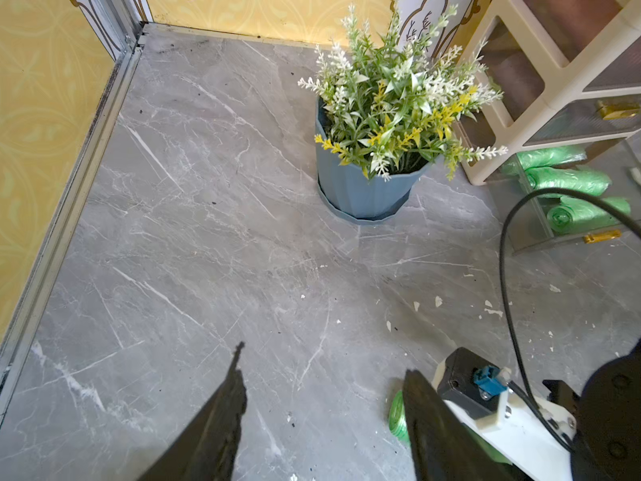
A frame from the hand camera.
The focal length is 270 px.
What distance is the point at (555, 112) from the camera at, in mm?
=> Depth: 271 millimetres.
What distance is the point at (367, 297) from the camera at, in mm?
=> Depth: 329 millimetres.
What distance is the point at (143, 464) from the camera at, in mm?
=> Depth: 256 millimetres.
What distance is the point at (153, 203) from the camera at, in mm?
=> Depth: 343 millimetres.
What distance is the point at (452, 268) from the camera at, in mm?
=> Depth: 352 millimetres.
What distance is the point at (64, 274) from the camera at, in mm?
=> Depth: 304 millimetres.
